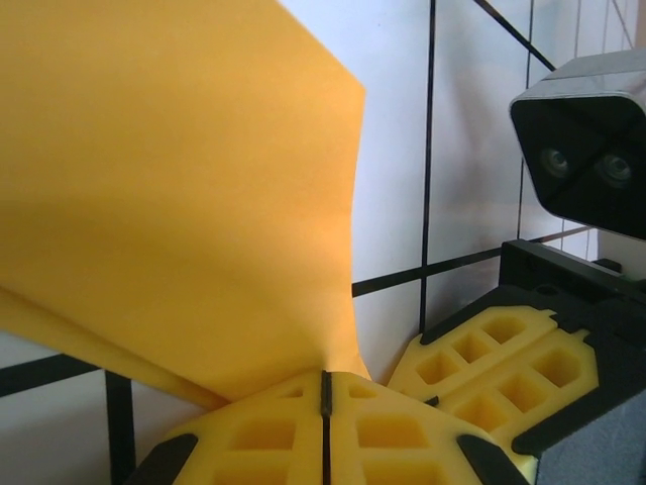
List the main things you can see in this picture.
Orange-yellow sheet, yellow gripper fingers, second yellow gripper, camera-like device, white surface with black lines
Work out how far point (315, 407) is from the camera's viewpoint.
0.073 m
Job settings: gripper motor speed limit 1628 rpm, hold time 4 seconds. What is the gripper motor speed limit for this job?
1628 rpm
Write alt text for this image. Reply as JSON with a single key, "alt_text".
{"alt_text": "Yellow gripper fingers at the edge of an orange-yellow sheet, with another gripper and a camera-like device to the right, over a white surface with black lines."}
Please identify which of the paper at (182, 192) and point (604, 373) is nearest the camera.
the paper at (182, 192)
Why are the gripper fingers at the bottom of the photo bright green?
They aren't green; they're yellow.
